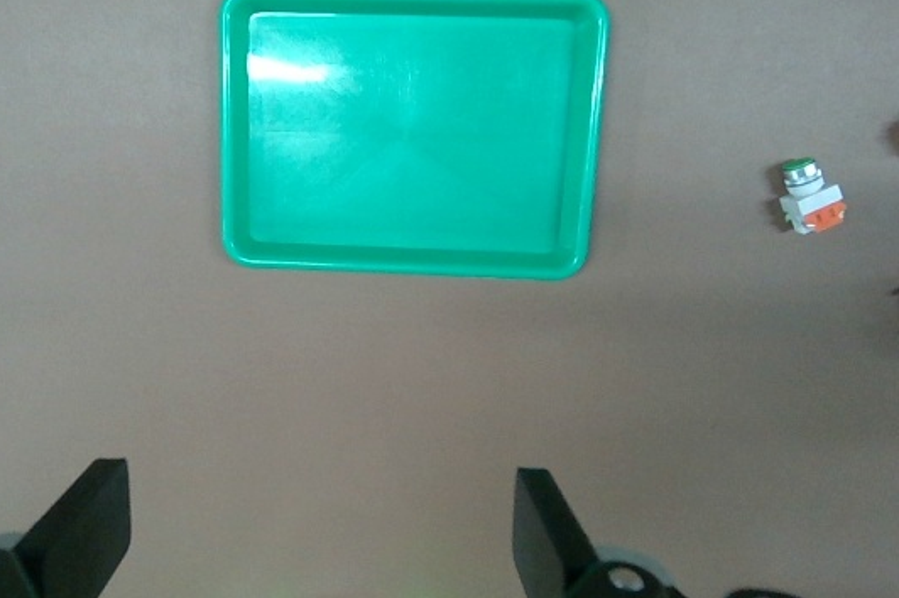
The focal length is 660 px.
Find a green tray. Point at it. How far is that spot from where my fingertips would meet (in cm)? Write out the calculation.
Where the fingertips would meet: pixel (322, 504), depth: about 16.4 cm
Green tray: pixel (413, 127), depth: about 60.6 cm
Ahead = object depth - fingertip depth = 60.6 - 16.4 = 44.2 cm
Right of the fingertips: about 5.6 cm
Down from the fingertips: about -18.2 cm
Straight-line distance = sqrt(ahead^2 + right^2 + down^2) = sqrt(44.2^2 + 5.6^2 + (-18.2)^2) = 48.1 cm
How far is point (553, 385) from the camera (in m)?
0.65
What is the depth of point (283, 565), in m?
0.71
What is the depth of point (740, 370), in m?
0.64
